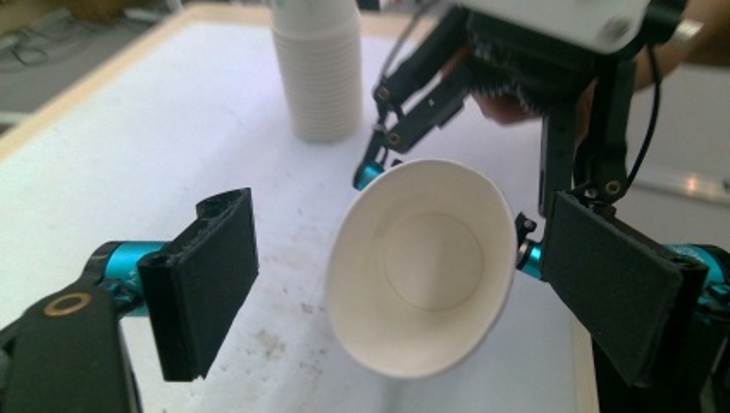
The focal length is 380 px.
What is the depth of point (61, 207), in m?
0.313
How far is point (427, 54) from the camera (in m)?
0.160
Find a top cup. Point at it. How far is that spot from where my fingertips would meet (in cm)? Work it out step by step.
Where the fingertips would meet: pixel (396, 230), depth ~ 11.4 cm
Top cup: pixel (305, 18), depth ~ 27.0 cm
Forward = object depth - fingertip depth = 27.0 - 11.4 = 15.6 cm
Right of the fingertips ~ -5.3 cm
Down from the fingertips ~ -14.4 cm
Straight-line distance = sqrt(forward**2 + right**2 + down**2) = sqrt(15.6**2 + (-5.3)**2 + (-14.4)**2) = 21.9 cm
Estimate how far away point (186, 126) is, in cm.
38.1
